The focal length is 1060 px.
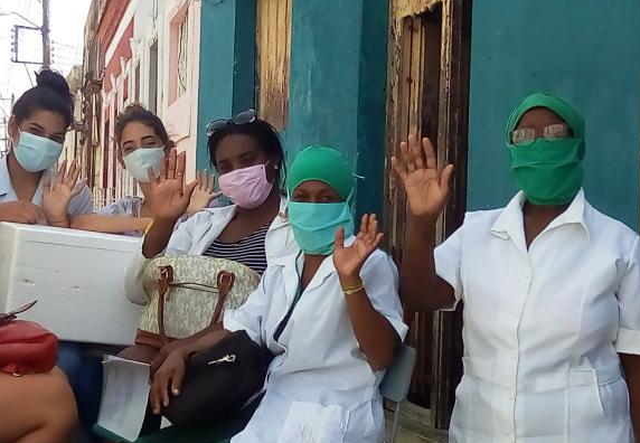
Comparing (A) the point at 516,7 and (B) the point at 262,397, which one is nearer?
(B) the point at 262,397

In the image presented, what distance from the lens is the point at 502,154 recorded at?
16.7ft

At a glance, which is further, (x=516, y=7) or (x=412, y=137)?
(x=516, y=7)

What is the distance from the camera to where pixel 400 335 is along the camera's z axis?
2588 mm

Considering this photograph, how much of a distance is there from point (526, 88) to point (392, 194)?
212cm

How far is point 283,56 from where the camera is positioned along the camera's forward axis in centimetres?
934

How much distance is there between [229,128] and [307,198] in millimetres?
663

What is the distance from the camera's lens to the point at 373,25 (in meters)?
7.04

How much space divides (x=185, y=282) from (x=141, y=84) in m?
14.8

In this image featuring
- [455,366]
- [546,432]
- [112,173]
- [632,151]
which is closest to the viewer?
[546,432]

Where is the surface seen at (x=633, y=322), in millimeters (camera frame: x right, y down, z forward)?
(727, 234, 2429)

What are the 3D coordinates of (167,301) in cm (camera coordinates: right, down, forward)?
(-43, 22, 296)

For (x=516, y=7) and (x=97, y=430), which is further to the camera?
(x=516, y=7)

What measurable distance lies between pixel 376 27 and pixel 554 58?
2.57 m

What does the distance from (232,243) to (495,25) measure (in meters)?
2.45

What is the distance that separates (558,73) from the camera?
4590mm

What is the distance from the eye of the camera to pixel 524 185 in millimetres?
2551

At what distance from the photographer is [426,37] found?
670 centimetres

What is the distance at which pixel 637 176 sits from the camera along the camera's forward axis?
4049 mm

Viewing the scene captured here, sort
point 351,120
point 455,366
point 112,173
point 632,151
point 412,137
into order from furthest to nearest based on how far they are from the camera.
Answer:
1. point 112,173
2. point 351,120
3. point 455,366
4. point 632,151
5. point 412,137

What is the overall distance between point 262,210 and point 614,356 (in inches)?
49.3

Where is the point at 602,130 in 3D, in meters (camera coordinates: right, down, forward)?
(1.14, -0.37, 4.27)

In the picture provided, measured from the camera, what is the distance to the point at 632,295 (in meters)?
2.43
